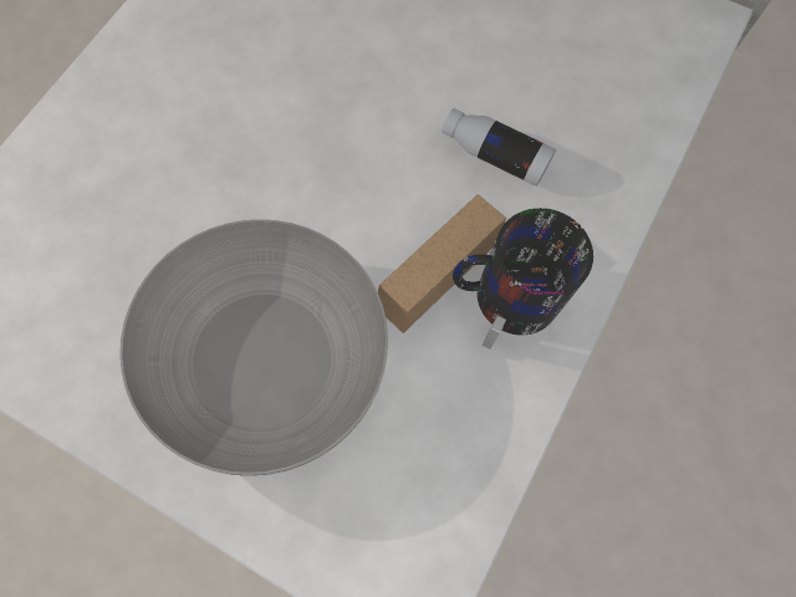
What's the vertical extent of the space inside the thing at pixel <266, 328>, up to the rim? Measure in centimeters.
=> Approximately 6.5 centimetres.
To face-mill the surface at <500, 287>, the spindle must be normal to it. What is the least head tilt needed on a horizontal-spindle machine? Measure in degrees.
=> Approximately 0°.
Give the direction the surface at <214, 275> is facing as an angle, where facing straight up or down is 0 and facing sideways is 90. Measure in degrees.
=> Approximately 40°.
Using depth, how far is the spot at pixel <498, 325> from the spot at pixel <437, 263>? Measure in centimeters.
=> Approximately 8.3 centimetres.
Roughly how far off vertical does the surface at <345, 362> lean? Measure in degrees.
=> Approximately 57°.
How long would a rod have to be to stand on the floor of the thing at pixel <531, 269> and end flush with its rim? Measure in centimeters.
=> Approximately 10.6 centimetres.
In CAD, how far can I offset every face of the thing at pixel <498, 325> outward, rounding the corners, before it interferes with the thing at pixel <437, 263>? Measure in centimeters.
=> Approximately 6.0 centimetres.
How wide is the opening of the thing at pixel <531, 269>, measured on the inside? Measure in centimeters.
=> Approximately 8.0 centimetres.
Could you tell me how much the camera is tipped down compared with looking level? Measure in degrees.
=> Approximately 68°.
